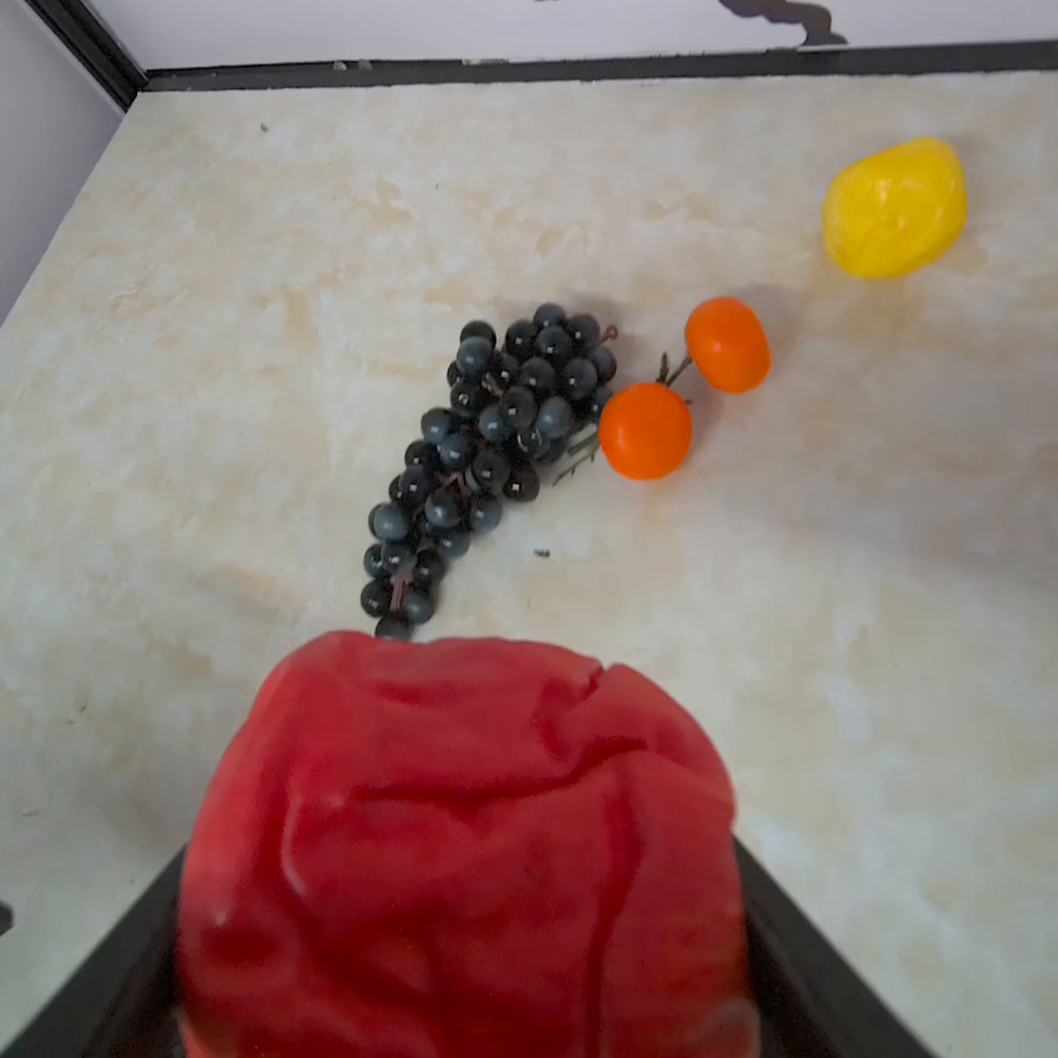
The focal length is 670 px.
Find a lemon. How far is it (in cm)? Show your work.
Pixel: (894, 202)
Edge pixels: (873, 155), (918, 267)
Size in the image = √((918 − 873)² + (267 − 155)²) = 121 px
Real size ≈ 4.9 cm
Distance from the camera = focal length × real size ÷ size in the image = 670 × 4.9 ÷ 121 = 27.1 cm
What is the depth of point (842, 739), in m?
0.263
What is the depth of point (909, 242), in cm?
28.8
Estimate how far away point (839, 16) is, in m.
0.383
